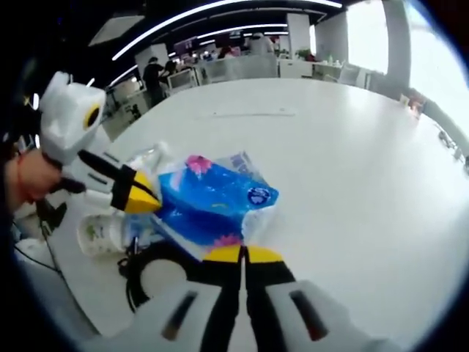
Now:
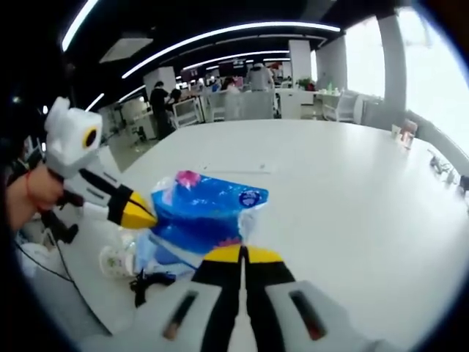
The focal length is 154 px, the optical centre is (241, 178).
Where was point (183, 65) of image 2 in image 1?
[176, 41]
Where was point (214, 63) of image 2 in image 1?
[208, 37]
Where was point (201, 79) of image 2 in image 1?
[194, 54]
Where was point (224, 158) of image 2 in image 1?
[235, 106]
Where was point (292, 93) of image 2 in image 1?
[291, 62]
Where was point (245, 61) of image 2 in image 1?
[241, 33]
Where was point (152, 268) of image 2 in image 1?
[148, 236]
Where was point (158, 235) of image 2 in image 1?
moved
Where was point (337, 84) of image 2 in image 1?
[338, 57]
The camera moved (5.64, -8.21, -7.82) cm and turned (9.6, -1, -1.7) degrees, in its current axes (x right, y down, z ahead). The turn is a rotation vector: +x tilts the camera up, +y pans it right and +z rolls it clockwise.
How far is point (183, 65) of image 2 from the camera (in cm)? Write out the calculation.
Match in image 1: (176, 41)
Lens distortion: too large to triangulate
Estimated depth ≈ 447.6 cm
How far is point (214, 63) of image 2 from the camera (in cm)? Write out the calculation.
Match in image 1: (208, 37)
Lens distortion: too large to triangulate
Estimated depth ≈ 443.8 cm
